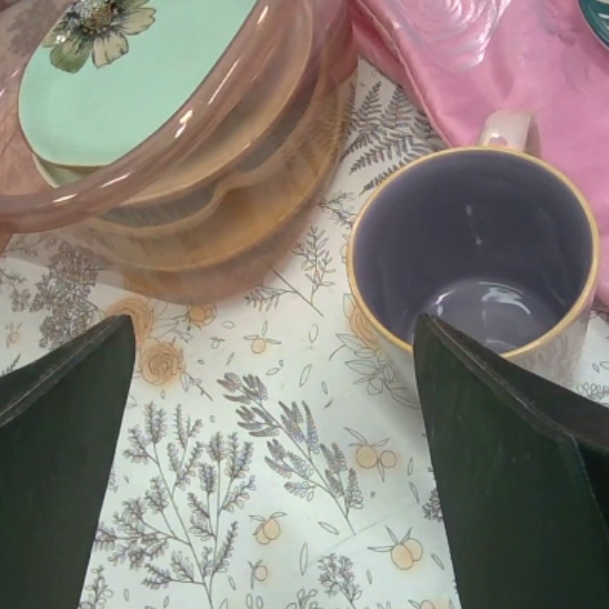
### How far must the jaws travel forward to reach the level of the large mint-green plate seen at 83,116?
24.2 centimeters

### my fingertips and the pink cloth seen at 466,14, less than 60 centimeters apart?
yes

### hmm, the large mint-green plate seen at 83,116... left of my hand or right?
left

